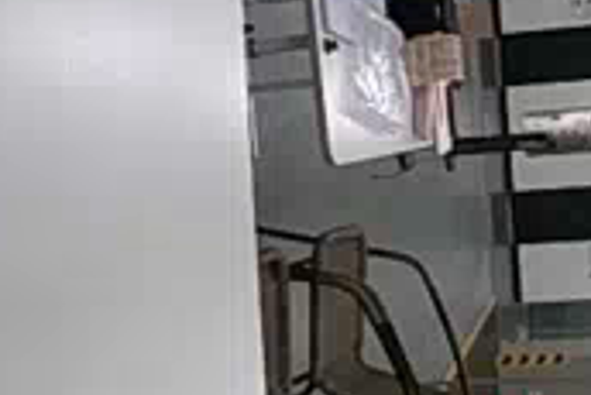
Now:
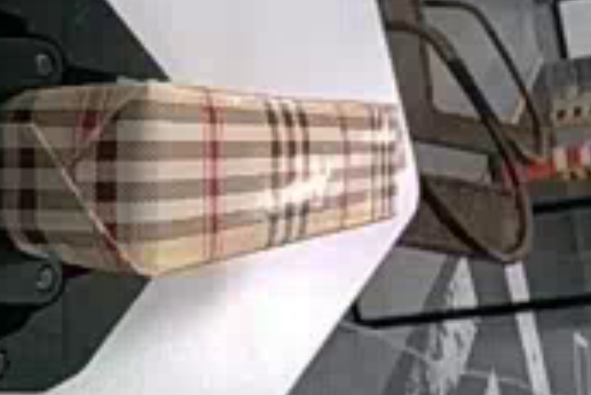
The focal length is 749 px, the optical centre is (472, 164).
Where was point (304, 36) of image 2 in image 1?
[144, 379]
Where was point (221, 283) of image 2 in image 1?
out of view
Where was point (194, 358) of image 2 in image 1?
out of view
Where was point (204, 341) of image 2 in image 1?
out of view
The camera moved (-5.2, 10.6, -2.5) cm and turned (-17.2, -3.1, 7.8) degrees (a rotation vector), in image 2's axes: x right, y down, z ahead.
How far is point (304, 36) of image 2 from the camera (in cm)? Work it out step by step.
Same point in image 1: (144, 379)
Lens distortion: small
Corrected for the turn = (144, 379) rotated by (17.2, 3.1, -7.8) degrees = (220, 184)
Disparity in y = 184 − 36 = 148 px
Pixels from centre = 184 − 164 = 20 px
Depth = (focal length × move down − pixels from centre × move ahead) / disparity = (749 × 10.6 − 20 × (-2.5)) / 148 = (7939.4 − (-50)) / 148 = 7989.4 / 148 = 54.0 cm
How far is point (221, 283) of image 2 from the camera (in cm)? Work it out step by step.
Same point in image 1: out of view, so can't triangulate
Depth by eye ≈ 39.2 cm
